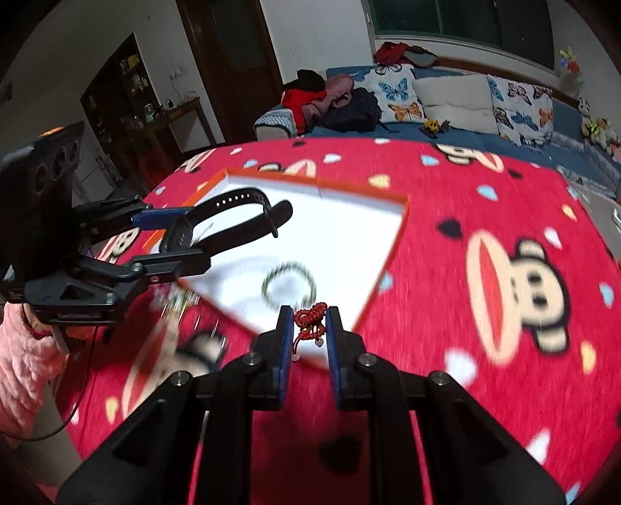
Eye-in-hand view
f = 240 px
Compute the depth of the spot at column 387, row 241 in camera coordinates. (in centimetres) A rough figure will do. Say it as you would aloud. Twenty-four centimetres.
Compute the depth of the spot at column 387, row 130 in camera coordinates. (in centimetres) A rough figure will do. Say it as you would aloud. One hundred twenty-one centimetres.
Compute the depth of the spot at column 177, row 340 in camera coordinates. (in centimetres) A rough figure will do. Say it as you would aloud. Twenty centimetres.
